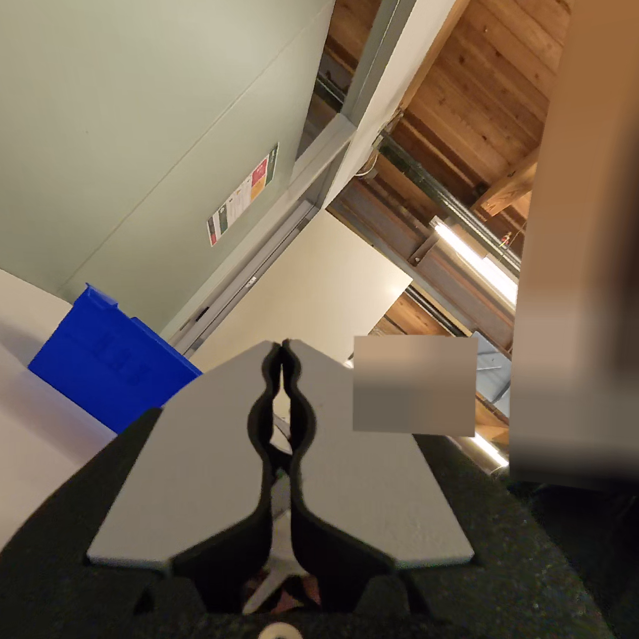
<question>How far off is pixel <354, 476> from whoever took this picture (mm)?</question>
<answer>approximately 76 mm</answer>
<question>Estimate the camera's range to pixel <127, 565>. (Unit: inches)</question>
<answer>approximately 2.2 in</answer>
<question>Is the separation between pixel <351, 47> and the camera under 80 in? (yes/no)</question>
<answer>no</answer>
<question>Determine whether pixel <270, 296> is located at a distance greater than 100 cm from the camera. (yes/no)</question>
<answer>yes</answer>
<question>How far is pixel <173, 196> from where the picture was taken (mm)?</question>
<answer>approximately 1179 mm</answer>
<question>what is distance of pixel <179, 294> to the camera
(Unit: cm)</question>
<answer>approximately 186.2 cm</answer>
